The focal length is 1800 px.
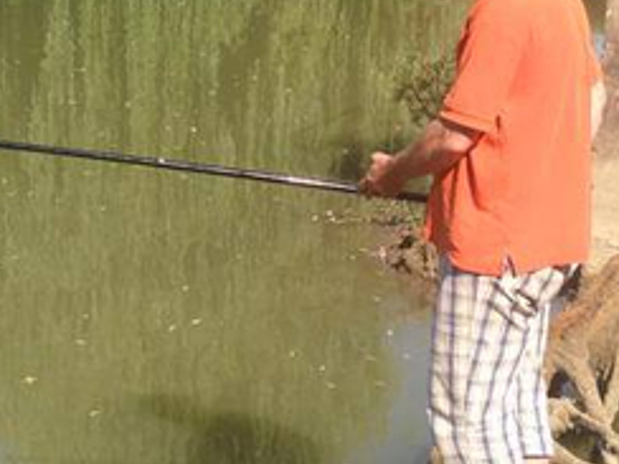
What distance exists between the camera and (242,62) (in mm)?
14604

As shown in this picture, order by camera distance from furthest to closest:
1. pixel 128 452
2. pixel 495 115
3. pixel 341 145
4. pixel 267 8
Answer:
pixel 267 8
pixel 341 145
pixel 128 452
pixel 495 115

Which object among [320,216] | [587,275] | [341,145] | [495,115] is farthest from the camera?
[341,145]

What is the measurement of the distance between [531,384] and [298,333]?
3.53 m

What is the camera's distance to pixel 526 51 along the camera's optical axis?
412cm

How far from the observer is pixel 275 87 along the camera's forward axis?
13631 millimetres

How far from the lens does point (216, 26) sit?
16.3 metres

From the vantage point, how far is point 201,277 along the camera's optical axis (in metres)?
8.76

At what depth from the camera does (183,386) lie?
7303mm

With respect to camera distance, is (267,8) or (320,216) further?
(267,8)

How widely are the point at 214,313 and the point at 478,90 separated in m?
4.27

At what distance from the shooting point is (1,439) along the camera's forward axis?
6672mm

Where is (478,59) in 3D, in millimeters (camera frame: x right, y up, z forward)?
(379, 391, 4112)

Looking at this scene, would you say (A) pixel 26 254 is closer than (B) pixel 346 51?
Yes

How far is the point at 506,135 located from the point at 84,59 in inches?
419

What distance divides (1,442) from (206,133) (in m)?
5.51

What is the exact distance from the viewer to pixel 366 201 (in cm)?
997

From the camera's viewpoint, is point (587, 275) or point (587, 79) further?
point (587, 275)

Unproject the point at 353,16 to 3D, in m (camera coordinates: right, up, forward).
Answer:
(0.43, 2.09, 17.44)

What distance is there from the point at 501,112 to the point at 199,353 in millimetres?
3766

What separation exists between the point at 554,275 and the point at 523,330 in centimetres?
15

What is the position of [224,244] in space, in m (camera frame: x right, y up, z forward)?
(-0.44, -0.07, 9.33)

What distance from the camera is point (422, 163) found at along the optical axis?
4215 mm
